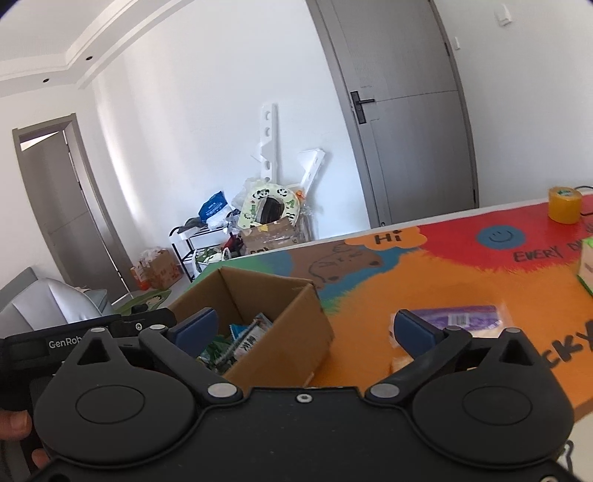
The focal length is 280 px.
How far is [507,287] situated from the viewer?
0.288 metres

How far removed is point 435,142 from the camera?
165.7 centimetres

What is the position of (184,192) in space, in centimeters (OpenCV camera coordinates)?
(-101.1, -43.9, 216.1)

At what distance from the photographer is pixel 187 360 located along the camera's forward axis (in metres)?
0.066

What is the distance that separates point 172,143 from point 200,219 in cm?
68.5

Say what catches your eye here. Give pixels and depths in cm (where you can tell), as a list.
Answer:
- purple snack packet (460, 319)
- box (285, 334): 22.7 cm
- yellow tape roll (565, 205)

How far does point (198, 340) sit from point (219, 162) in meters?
2.082

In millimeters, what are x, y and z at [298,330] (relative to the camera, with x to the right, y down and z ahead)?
(-6, 76, 239)

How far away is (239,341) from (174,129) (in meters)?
2.183

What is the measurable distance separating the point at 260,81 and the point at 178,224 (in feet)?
4.627

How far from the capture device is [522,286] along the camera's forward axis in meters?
0.278

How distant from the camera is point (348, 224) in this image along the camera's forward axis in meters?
2.033

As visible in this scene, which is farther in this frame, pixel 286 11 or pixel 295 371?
pixel 286 11

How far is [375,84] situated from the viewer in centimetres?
156.5

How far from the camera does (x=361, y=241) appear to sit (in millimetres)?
534

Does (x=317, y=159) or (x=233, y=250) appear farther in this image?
(x=233, y=250)

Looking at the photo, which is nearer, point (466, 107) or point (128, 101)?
point (466, 107)

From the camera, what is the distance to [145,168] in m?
2.127
